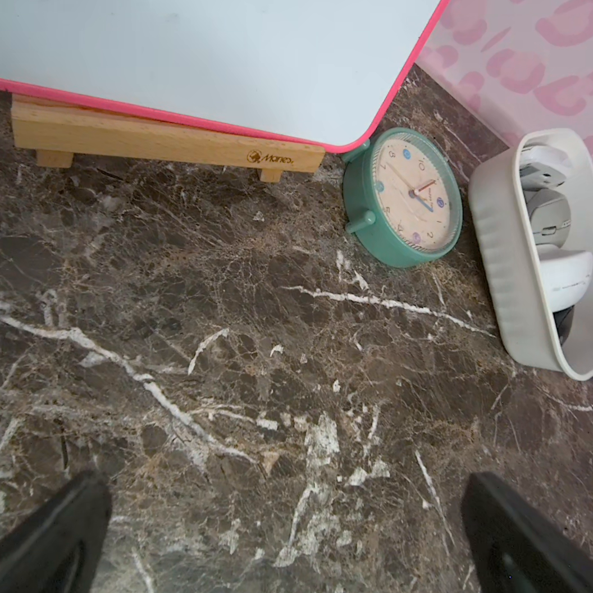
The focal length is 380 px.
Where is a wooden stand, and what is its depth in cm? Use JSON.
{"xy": [60, 129], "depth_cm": 19.5}
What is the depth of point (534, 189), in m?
0.474
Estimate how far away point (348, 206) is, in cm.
35.1
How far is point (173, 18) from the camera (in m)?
0.191
